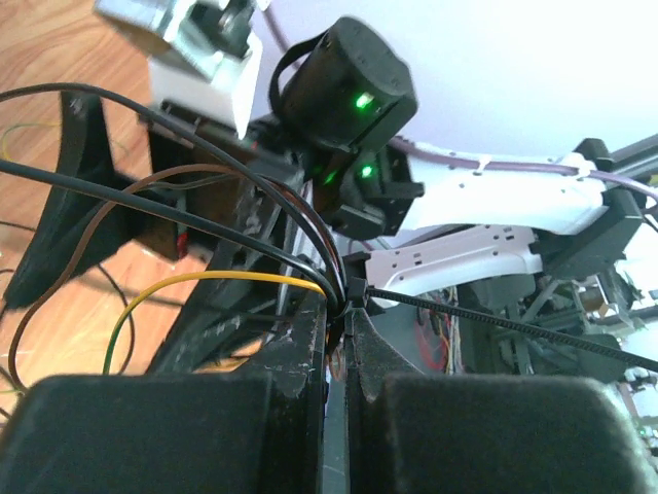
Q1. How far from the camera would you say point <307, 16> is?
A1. The camera is 0.583 m from point <307, 16>.

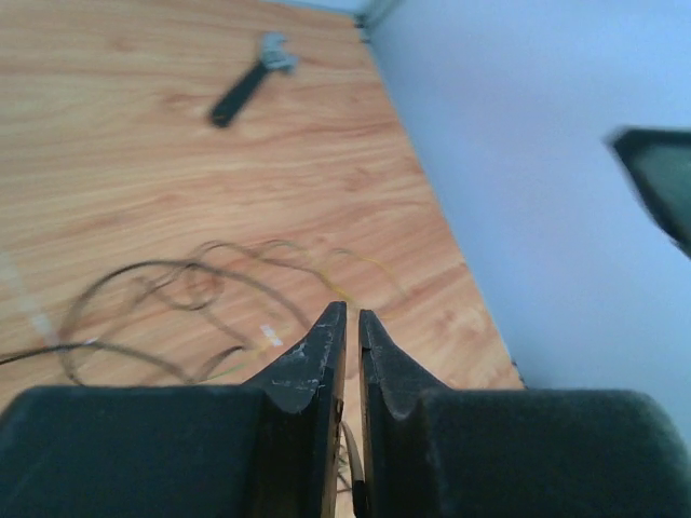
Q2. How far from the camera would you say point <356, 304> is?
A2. The camera is 0.503 m from point <356, 304>.

